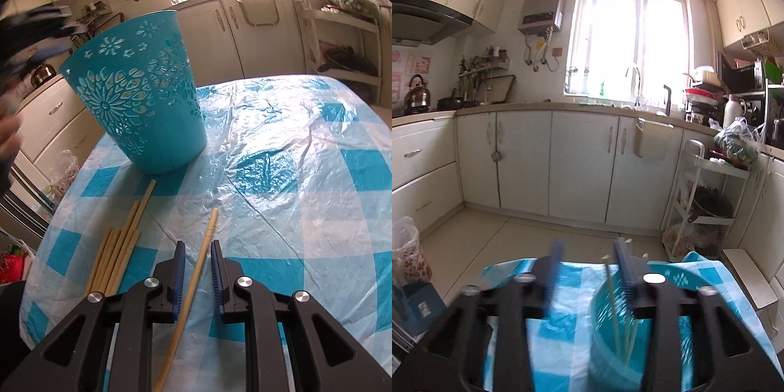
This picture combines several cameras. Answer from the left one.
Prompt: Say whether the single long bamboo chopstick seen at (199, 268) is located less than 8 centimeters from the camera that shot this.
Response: No.

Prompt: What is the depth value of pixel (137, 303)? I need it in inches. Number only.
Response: 2.5

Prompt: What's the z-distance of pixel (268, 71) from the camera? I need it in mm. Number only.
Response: 848

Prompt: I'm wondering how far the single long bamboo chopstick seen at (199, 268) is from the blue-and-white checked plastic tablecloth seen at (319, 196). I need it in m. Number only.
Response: 0.117

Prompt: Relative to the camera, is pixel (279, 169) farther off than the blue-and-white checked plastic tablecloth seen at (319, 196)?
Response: Yes.

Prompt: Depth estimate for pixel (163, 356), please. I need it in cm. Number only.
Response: 9.1

